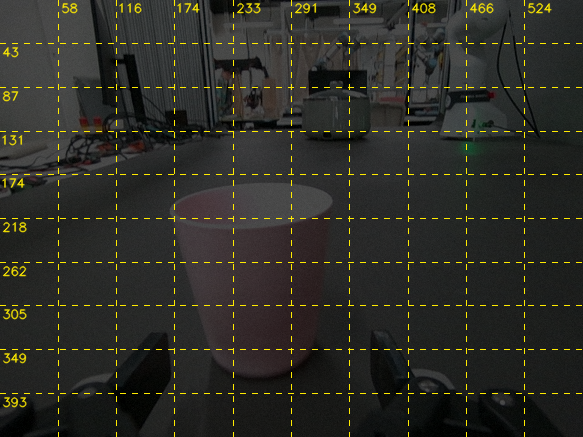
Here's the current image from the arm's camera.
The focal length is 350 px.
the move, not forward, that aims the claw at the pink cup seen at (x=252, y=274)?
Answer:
7 mm left, 42 mm up.
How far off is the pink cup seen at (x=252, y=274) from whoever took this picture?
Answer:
Approx. 144 mm.
